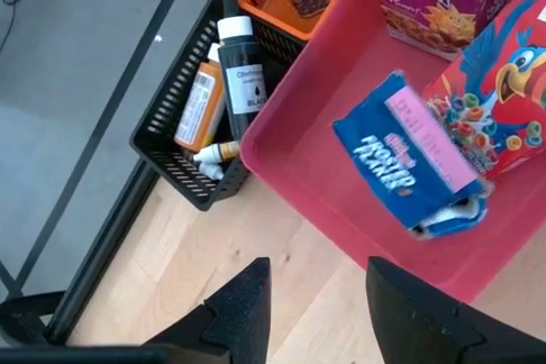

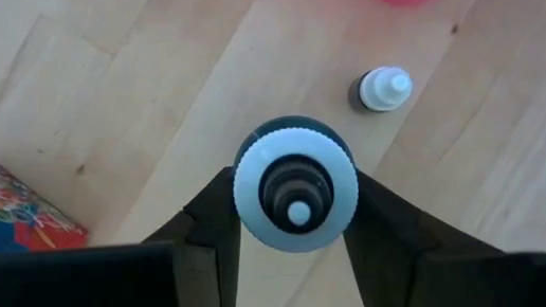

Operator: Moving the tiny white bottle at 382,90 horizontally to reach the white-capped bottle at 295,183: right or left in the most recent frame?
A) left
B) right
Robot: A) left
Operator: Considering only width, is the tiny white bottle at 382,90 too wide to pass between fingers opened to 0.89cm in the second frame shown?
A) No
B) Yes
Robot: B) Yes
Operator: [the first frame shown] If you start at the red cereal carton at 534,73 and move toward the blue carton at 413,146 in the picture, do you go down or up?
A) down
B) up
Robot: A) down
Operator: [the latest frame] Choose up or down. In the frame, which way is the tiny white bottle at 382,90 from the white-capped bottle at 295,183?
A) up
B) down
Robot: A) up
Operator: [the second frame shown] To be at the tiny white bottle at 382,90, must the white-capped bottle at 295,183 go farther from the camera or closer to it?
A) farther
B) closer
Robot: A) farther
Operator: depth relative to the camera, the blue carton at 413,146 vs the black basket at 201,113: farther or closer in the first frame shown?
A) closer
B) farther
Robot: A) closer
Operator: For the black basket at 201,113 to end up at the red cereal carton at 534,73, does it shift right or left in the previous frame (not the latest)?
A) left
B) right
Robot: B) right
